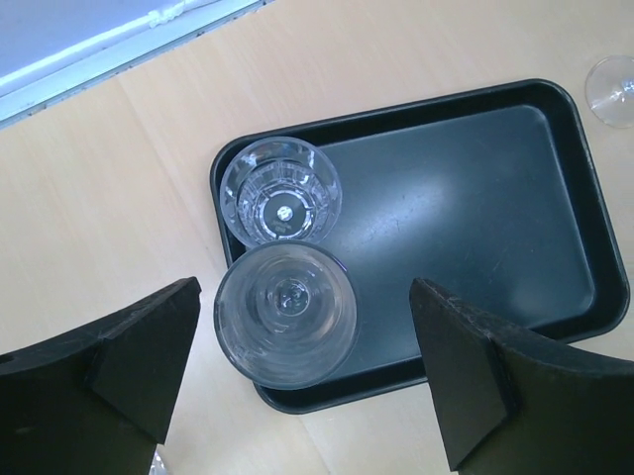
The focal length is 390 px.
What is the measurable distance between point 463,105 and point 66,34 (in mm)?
365

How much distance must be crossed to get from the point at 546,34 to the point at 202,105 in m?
0.348

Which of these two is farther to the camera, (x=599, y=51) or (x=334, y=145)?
(x=599, y=51)

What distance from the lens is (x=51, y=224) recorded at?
342 mm

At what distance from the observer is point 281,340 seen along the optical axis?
0.138 meters

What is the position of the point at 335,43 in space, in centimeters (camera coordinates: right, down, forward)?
(1.5, -19.3, 37.2)

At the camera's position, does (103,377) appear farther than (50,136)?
No

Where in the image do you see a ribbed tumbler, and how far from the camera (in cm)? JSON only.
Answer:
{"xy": [281, 190], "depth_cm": 35.3}

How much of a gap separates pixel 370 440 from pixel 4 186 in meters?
0.398

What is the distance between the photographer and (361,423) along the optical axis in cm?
34.5

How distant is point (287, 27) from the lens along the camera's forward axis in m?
0.370

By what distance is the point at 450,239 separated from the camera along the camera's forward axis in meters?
0.363

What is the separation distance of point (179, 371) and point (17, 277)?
301 mm

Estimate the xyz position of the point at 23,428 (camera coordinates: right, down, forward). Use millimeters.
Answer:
(-48, 30, 63)

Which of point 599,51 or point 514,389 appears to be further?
point 599,51

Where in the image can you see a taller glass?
(284,314)

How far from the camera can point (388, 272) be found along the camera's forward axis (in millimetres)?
357

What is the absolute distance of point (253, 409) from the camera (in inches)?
13.40

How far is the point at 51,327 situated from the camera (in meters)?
0.335
